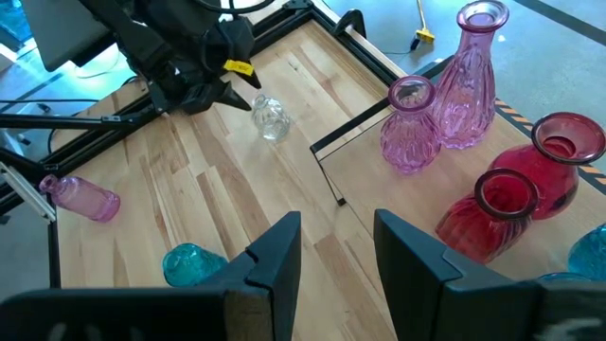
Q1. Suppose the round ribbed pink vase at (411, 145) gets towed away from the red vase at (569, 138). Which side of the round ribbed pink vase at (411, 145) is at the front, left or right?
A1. left

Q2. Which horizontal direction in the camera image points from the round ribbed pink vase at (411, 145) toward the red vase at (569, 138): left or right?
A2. right

